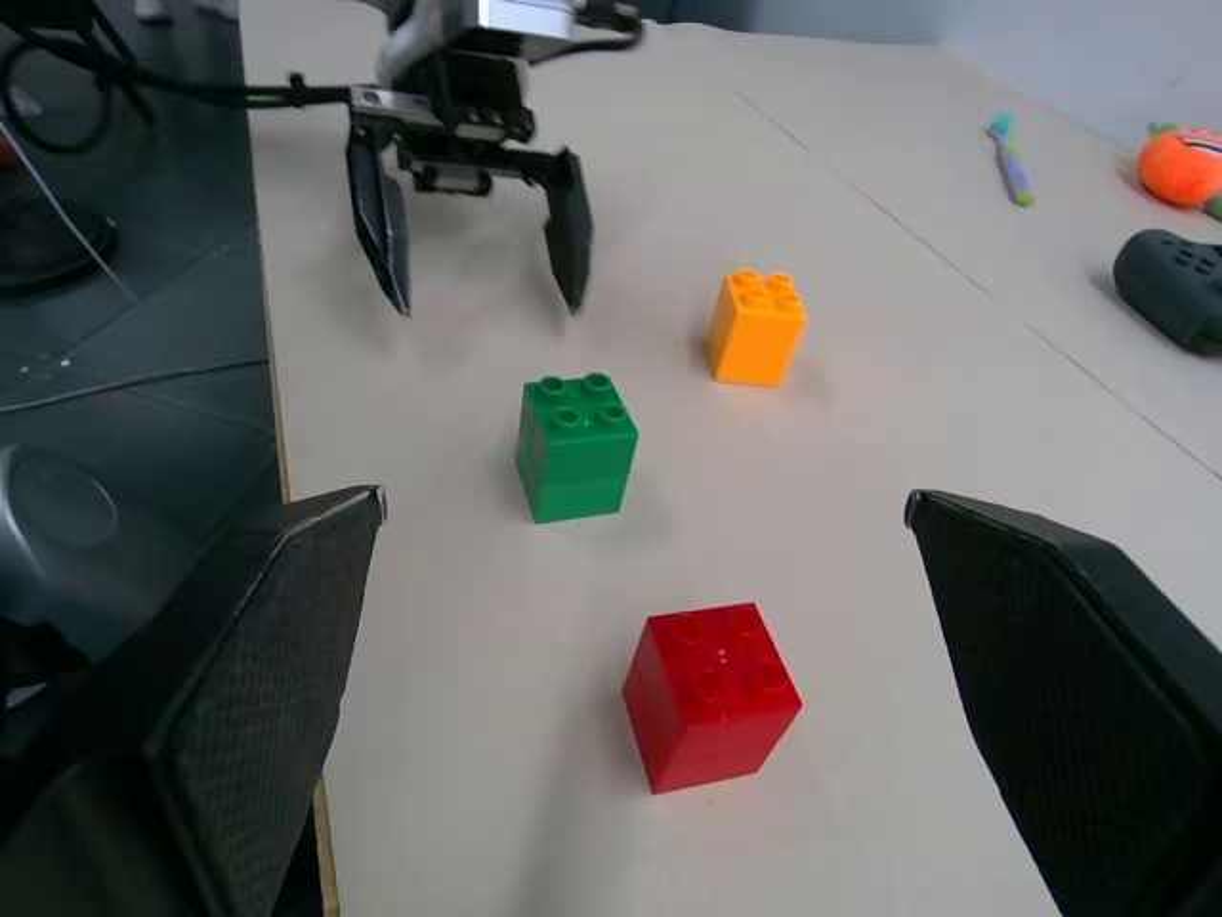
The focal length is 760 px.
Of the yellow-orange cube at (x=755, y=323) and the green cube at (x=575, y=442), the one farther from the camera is the yellow-orange cube.
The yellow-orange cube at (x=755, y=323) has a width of 4.0 cm.
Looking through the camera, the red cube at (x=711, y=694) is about 17.7 cm away.
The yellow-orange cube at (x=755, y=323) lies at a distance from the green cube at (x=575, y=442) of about 11.4 cm.
